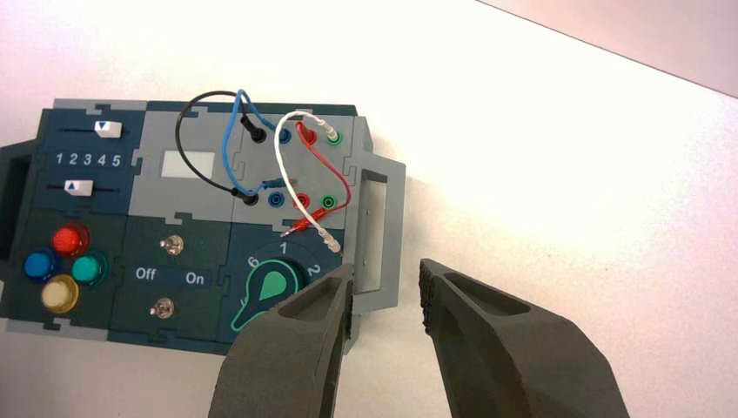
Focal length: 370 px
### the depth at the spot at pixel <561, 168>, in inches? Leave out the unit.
14.7

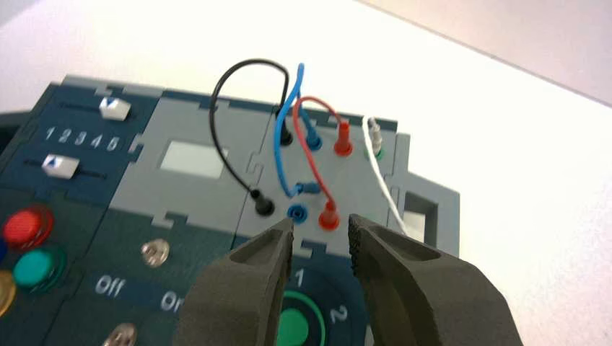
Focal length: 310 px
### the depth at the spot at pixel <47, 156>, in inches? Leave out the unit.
9.5

